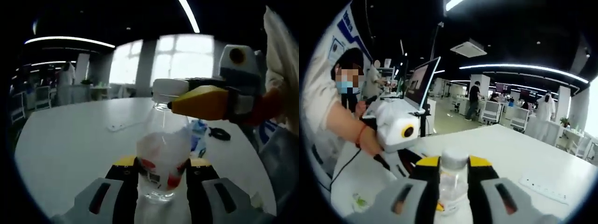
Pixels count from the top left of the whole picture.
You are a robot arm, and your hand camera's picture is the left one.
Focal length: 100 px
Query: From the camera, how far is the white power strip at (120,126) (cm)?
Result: Its depth is about 38.4cm.
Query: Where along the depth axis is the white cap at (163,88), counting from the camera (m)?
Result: Estimated at 0.077m.
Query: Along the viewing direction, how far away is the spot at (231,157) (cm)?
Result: Approximately 25.2cm.
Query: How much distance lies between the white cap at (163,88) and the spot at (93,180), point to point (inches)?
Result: roughly 7.9in
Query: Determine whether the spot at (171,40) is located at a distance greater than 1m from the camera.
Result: Yes.
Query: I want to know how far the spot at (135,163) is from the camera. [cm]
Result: The spot at (135,163) sits about 9.3cm away.
